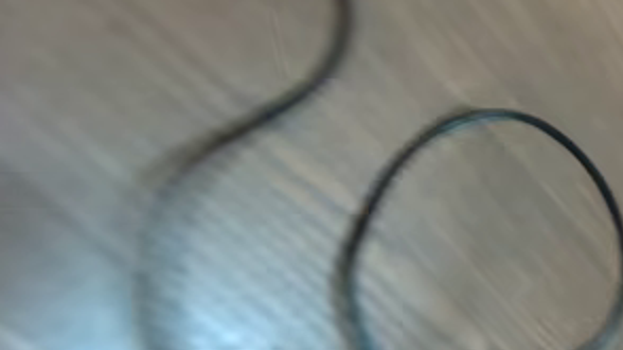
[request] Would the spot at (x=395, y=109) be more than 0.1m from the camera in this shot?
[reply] yep
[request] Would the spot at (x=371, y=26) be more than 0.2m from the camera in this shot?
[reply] yep
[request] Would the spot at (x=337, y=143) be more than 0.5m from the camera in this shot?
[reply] nope
